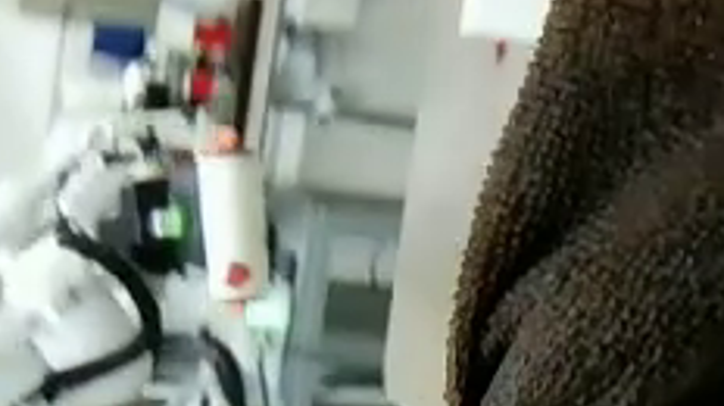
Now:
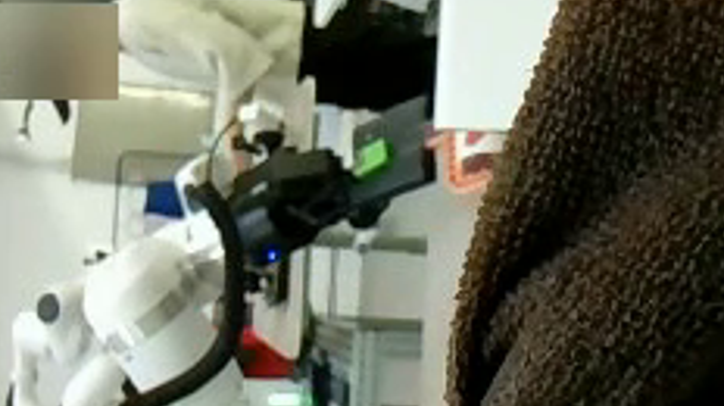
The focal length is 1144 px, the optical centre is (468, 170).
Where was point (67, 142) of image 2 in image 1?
out of view
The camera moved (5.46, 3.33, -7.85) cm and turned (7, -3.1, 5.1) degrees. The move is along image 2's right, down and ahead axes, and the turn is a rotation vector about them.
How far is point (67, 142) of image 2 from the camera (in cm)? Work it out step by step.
Same point in image 1: out of view, so can't triangulate
Depth by eye ≈ 615.1 cm
